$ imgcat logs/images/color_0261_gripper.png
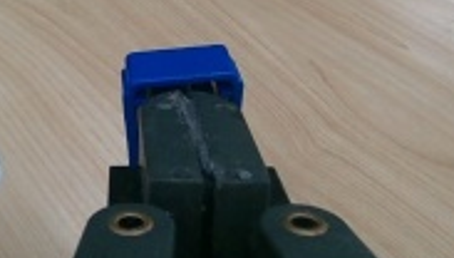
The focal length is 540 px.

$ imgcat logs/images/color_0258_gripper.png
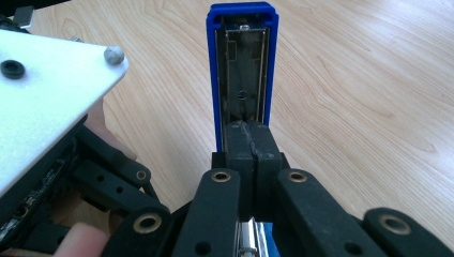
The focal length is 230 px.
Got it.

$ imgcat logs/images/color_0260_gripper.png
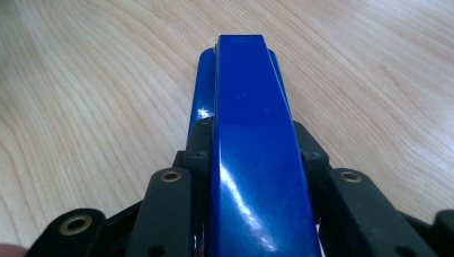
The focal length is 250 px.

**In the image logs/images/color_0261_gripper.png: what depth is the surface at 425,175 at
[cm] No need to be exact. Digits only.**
28

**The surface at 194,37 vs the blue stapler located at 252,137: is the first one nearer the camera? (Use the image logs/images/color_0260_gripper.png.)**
Nope.

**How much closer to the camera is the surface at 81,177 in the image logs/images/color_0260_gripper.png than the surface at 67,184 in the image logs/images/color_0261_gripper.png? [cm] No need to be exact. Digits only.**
13

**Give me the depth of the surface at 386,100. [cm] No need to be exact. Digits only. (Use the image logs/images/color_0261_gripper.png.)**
31

